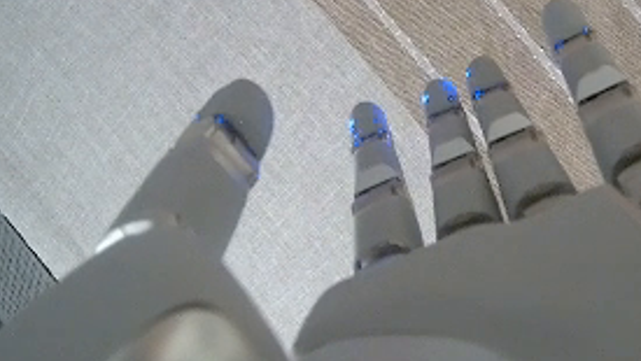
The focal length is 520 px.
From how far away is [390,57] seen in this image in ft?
2.08

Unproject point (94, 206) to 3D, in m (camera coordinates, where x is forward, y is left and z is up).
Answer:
(0.853, 0.311, -0.026)

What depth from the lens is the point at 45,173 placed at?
87.8cm

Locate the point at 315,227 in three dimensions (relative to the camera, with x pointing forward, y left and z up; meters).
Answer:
(0.718, 0.000, -0.053)

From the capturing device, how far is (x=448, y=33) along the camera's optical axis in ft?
1.96

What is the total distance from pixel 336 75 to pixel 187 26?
0.22m

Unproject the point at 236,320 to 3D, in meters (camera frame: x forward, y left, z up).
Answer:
(0.066, 0.009, -0.014)

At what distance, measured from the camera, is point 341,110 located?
67.3 cm

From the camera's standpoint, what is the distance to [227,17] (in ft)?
2.34

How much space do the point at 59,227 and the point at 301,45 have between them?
45.5 centimetres

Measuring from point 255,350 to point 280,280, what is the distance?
2.283 feet

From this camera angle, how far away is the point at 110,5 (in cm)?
78.4

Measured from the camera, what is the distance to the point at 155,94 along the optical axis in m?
0.78

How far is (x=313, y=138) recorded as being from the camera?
2.283ft

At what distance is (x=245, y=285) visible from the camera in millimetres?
775
